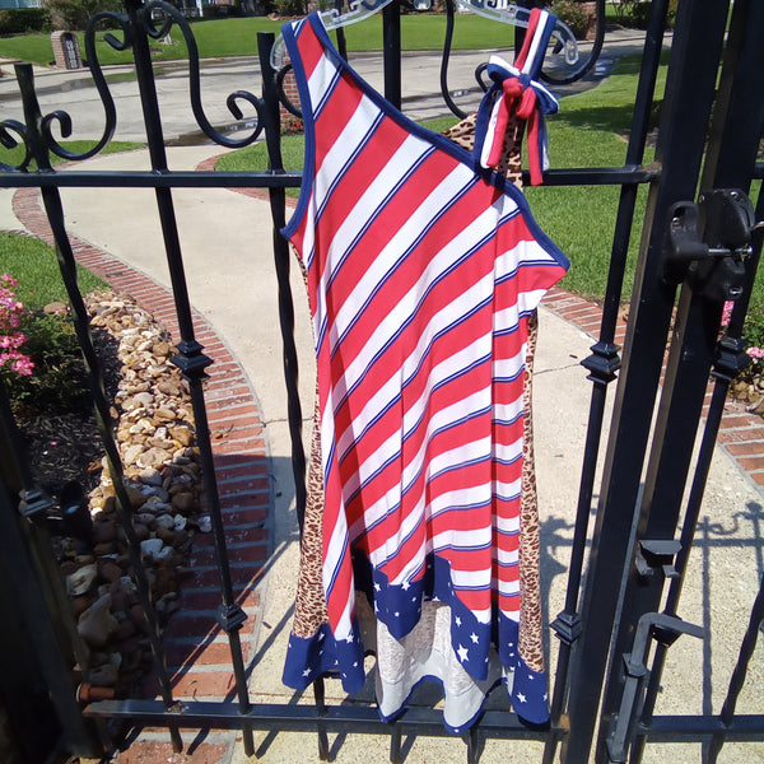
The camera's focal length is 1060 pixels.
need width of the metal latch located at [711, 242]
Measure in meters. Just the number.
0.11
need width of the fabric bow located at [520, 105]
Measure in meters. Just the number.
0.10
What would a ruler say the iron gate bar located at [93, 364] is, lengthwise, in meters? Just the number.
0.98
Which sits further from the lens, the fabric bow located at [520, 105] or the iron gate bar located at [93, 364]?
iron gate bar
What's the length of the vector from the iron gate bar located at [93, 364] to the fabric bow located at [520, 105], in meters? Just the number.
0.72
